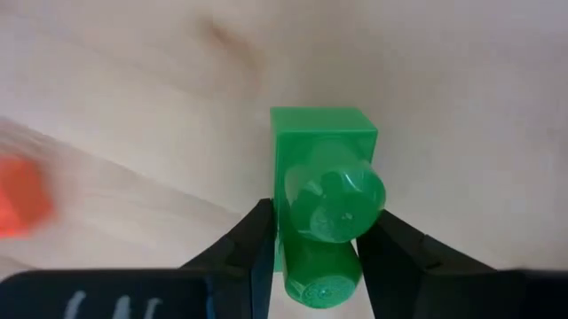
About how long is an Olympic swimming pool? About 50 metres.
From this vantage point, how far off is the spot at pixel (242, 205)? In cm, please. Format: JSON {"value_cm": 13.4}
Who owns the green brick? I can't tell from the photo who owns the green brick.
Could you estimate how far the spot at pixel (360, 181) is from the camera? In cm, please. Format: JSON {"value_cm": 7.0}
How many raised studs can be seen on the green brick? Two raised studs can be seen on the green brick.
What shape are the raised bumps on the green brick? The raised bumps are round, like short cylinders.
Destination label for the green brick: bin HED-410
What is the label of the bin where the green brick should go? The green brick should go to bin HED-410.
